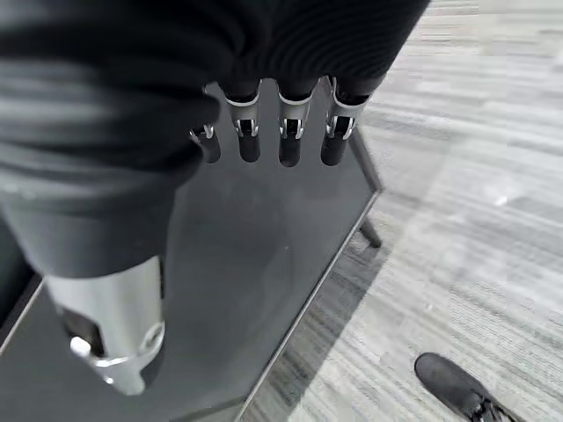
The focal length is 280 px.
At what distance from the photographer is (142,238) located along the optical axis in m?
0.067

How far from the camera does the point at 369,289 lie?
58.3 cm

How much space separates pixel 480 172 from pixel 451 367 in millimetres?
382

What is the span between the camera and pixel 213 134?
138 millimetres

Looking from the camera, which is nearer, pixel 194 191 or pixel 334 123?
pixel 334 123

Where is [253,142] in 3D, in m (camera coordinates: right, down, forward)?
(-0.009, -0.050, 0.169)

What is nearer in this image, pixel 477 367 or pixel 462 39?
pixel 477 367

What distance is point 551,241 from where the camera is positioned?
467mm

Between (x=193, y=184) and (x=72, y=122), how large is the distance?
155mm

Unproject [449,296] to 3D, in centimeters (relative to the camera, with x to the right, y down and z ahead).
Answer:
(33.3, 13.5, 51.0)

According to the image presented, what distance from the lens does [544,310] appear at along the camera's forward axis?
1.442 feet

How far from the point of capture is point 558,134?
20.35 inches

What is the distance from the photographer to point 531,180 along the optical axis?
0.512 meters

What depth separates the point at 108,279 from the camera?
64 mm

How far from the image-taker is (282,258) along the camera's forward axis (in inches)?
12.52

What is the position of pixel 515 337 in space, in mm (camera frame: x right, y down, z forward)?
(403, 186, 447)

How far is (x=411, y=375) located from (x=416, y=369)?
0.017m

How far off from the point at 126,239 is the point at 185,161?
0.023m

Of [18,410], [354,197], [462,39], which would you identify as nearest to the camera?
[18,410]

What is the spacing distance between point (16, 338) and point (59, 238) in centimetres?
16.7

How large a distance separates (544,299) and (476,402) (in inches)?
7.98

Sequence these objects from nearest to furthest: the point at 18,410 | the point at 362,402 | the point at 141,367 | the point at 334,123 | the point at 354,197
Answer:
the point at 141,367 → the point at 334,123 → the point at 18,410 → the point at 354,197 → the point at 362,402

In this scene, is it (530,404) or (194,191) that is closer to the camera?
(194,191)
